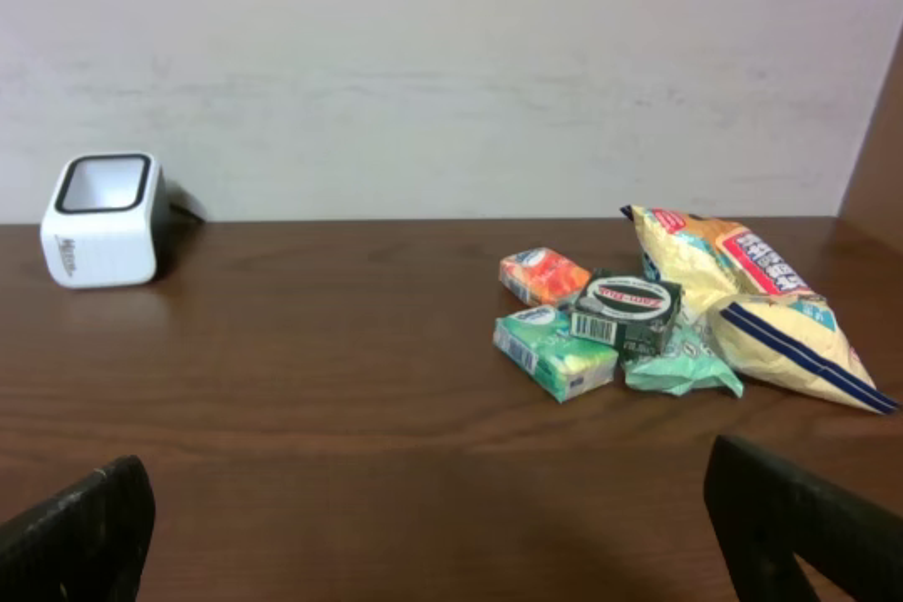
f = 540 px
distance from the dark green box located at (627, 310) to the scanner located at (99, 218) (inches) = 16
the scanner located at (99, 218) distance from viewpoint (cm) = 44
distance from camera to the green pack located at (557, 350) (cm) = 37
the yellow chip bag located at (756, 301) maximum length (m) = 0.20
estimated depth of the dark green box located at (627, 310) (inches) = 14
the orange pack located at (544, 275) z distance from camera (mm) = 456
